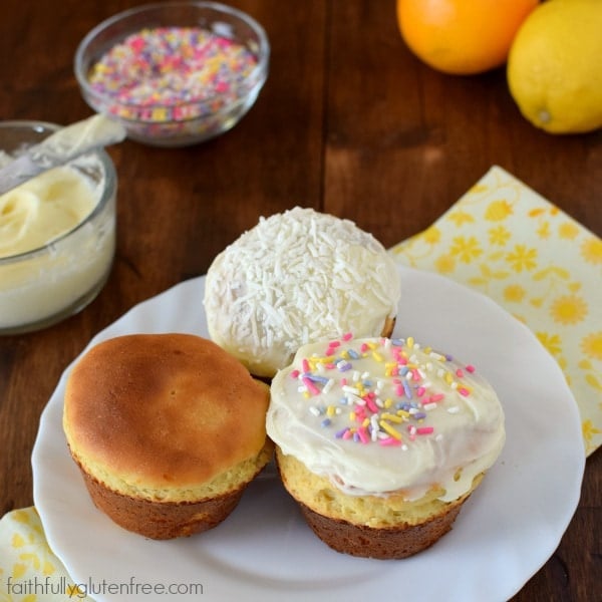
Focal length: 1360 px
The plain golden-topped bun at [166, 431] has a depth from the camera of 46 centimetres.
The estimated depth of the bun with white icing at [381, 441] from the camera is 44 centimetres.
The plain golden-topped bun at [166, 431] has a width of 7 centimetres.
In the real scene, the plain golden-topped bun at [166, 431] and the bun with white icing at [381, 441] are separated by 7 centimetres, point to point.
The true width of the bun with white icing at [381, 441] is 8 centimetres.
